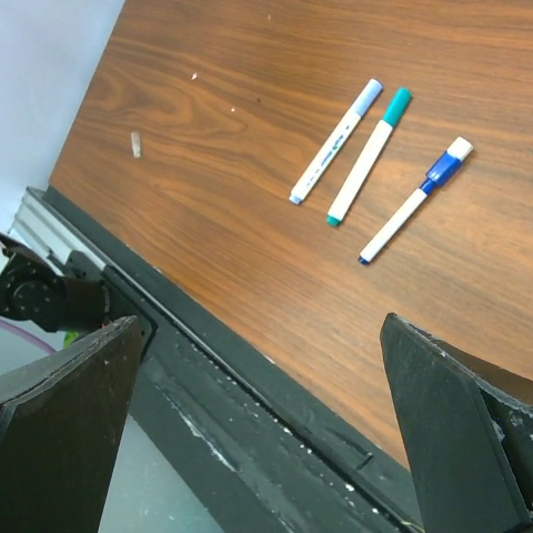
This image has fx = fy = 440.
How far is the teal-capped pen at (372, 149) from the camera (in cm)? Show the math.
Real size ≈ 12.2 cm
Edges: (330, 224), (406, 90)
Apparent size = √((406 − 330)² + (224 − 90)²) = 154 px
Depth = focal length × real size ÷ apparent size = 440 × 12.2 ÷ 154 = 34.9 cm
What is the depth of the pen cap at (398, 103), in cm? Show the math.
Real size ≈ 2.9 cm
Edges: (388, 122), (406, 90)
Apparent size = √((406 − 388)² + (122 − 90)²) = 37 px
Depth = focal length × real size ÷ apparent size = 440 × 2.9 ÷ 37 = 34.5 cm
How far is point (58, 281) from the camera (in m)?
0.445
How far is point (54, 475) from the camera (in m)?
0.090
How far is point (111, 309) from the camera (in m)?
0.510
